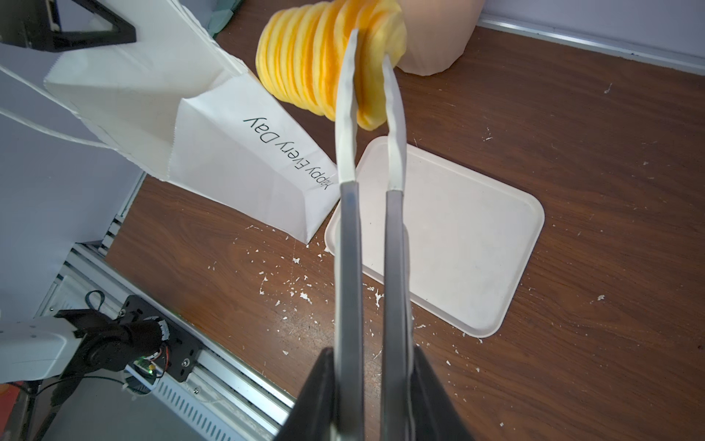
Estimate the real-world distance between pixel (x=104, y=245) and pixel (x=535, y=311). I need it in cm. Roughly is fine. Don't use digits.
Eighty-eight centimetres.

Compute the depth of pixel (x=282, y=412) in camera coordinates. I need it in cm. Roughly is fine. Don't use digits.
Forty centimetres.

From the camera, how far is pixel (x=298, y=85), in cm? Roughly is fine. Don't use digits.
Eighteen centimetres.

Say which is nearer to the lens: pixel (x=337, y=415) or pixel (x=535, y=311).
Pixel (x=337, y=415).

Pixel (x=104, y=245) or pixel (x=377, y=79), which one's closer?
Pixel (x=377, y=79).

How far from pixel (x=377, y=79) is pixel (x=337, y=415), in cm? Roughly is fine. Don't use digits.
Sixteen centimetres.

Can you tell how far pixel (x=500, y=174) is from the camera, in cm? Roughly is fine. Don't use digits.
Forty-three centimetres.

